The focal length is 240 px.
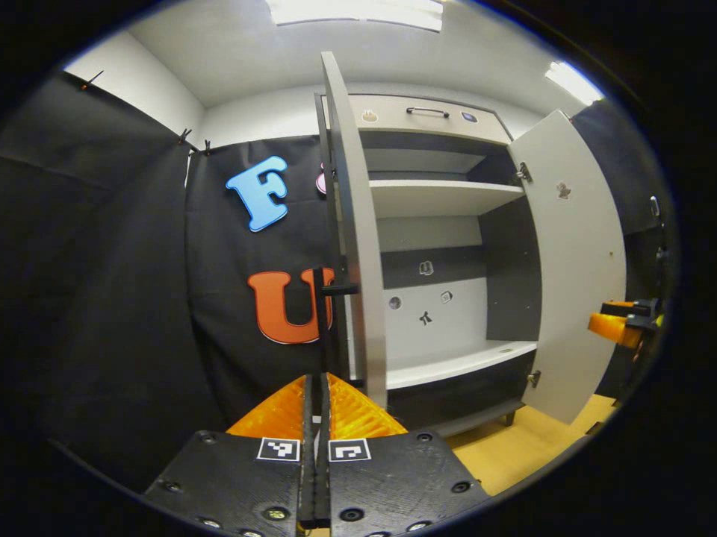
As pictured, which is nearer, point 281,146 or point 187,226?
point 187,226

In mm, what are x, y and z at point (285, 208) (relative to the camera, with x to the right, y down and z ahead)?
(-250, -242, 784)

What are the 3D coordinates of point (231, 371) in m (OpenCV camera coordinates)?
(-0.406, 0.392, 0.638)

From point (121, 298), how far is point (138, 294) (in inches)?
2.42

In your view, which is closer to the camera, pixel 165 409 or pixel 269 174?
pixel 165 409

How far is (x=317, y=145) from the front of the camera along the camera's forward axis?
854mm

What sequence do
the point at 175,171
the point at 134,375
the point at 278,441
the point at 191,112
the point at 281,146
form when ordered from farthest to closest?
the point at 191,112, the point at 281,146, the point at 175,171, the point at 134,375, the point at 278,441

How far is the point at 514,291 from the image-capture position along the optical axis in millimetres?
577

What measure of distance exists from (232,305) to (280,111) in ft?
5.21

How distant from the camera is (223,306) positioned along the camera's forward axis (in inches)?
26.35

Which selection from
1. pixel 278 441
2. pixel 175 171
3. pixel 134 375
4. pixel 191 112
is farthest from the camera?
pixel 191 112

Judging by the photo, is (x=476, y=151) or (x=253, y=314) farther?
(x=253, y=314)

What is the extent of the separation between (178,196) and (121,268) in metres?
0.41

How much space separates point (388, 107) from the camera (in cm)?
40.0

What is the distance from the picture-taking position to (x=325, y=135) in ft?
1.20

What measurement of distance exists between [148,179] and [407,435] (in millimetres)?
830

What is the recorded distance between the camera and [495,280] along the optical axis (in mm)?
650

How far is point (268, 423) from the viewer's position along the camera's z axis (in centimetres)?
7.6

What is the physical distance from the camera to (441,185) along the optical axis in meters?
0.40

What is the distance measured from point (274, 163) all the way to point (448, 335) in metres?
0.92

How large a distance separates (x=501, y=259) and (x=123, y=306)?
1.01m

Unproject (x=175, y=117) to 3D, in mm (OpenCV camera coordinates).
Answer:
(-1180, -1210, 939)

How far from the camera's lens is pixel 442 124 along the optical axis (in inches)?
16.05
